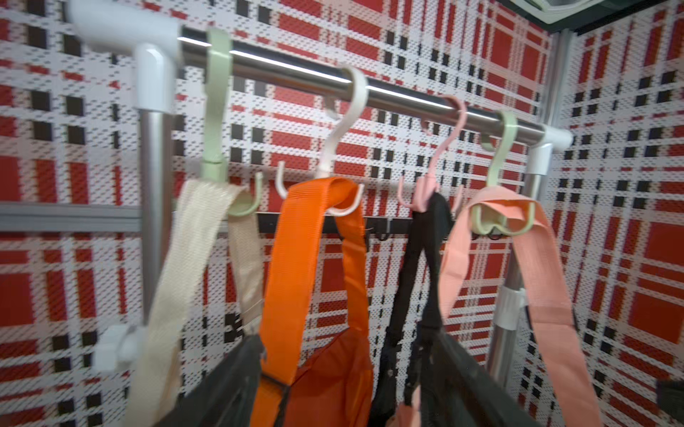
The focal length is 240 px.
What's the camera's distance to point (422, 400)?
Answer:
Approximately 0.094 m.
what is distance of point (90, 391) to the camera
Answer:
Approximately 0.371 m.
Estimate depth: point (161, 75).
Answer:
Approximately 0.153 m.
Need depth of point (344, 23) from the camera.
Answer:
Approximately 0.419 m.
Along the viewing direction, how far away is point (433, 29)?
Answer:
Approximately 0.488 m.
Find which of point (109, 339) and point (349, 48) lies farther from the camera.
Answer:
Point (349, 48).
